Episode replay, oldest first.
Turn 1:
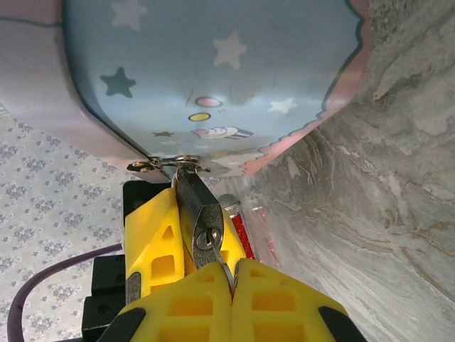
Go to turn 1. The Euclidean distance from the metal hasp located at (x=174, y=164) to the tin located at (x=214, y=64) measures 2.7 inches.
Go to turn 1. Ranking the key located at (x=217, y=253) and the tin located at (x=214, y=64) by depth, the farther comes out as the key.
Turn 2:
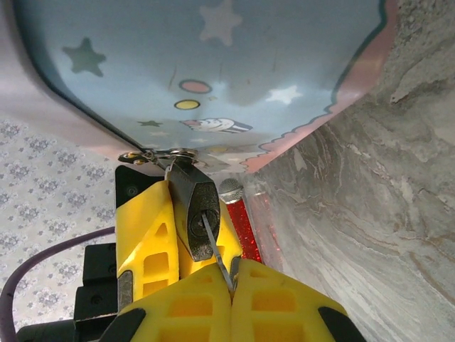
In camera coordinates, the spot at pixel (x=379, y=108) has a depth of 4.1 inches.
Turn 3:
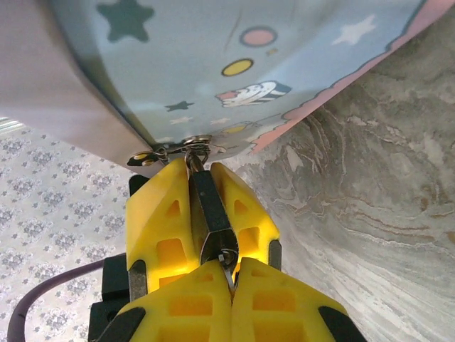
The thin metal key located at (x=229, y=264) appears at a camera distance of 3.5 inches.
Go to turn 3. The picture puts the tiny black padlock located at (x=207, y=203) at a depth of 3.6 inches.
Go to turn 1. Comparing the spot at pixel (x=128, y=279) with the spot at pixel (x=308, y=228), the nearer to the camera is the spot at pixel (x=128, y=279).
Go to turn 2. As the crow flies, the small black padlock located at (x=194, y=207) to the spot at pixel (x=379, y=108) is 3.1 inches.
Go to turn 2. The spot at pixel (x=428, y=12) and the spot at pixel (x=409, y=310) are 4.6 inches apart.
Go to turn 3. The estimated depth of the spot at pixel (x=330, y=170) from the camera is 5.6 inches.
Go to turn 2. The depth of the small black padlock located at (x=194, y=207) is 4.1 inches.
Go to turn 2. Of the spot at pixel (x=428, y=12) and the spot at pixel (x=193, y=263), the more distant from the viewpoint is the spot at pixel (x=193, y=263).
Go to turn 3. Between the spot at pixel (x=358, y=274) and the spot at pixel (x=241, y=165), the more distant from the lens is the spot at pixel (x=241, y=165).
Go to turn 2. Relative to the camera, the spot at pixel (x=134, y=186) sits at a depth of 7.9 inches.
